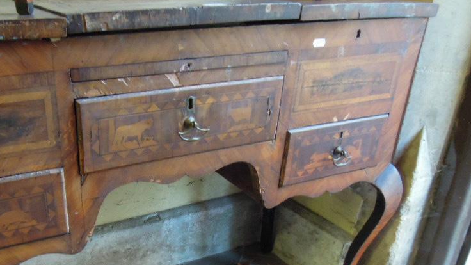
Q: Checking: how far is pixel (34, 230) from the drawer front located at (168, 118) (m)? Round it.
A: 0.4 meters.
Q: camera to the drawer front located at (168, 118) distance pls
In m, please. Round it.
A: 1.4 meters.
Q: Next, the distance between pixel (319, 178) and pixel (316, 114). In m, please. Round it.
A: 0.2 meters.
Q: Which is farther from the spot the photo was taken from, pixel (232, 18) or pixel (319, 178)?
A: Pixel (319, 178).
